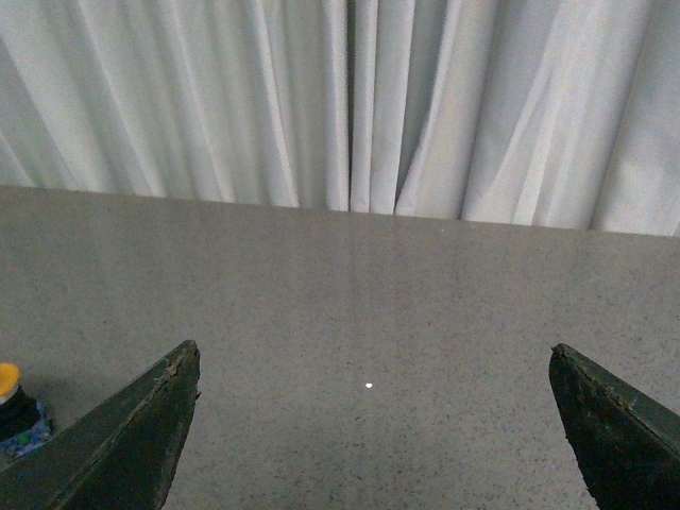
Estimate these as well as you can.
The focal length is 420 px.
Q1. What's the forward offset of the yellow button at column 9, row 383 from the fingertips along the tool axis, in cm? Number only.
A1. 14.8

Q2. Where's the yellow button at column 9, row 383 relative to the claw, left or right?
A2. left

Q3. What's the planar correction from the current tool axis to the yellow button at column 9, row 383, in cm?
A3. left: 25.6 and down: 16.6

